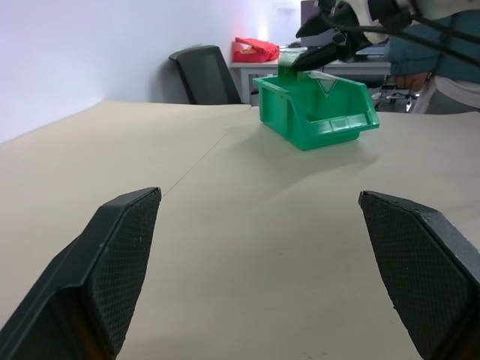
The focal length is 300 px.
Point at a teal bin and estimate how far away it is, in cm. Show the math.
Position in the image: (315, 109)
Endpoints: (260, 116), (368, 92)
Size in pixels = sqrt((368 - 260)^2 + (116 - 92)^2) = 111 px
Physical size: about 19.6 cm
Depth = focal length * physical size / size in pixels = 300 * 19.6 / 111 = 53.0 cm
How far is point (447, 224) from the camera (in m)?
0.069
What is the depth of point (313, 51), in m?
0.449
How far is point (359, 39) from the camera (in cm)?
36.9
